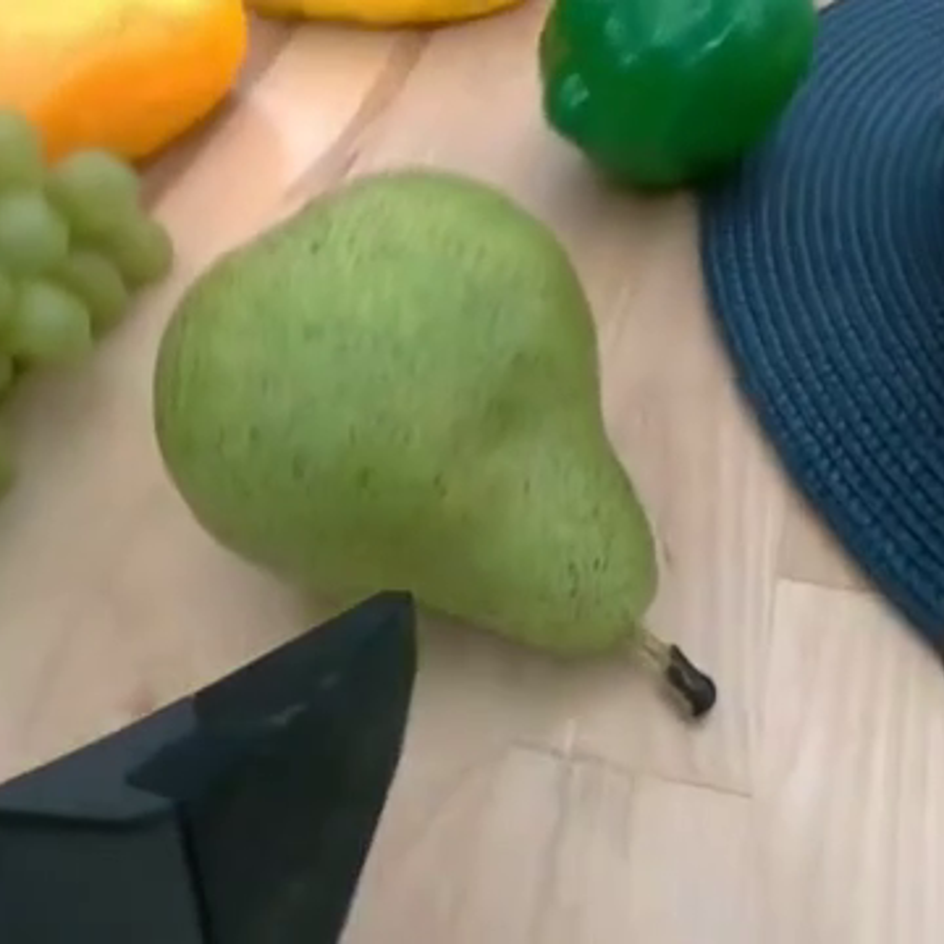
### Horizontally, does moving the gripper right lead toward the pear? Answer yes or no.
No.

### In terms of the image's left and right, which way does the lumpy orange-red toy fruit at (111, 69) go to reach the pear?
right

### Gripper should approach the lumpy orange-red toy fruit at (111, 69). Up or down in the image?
up

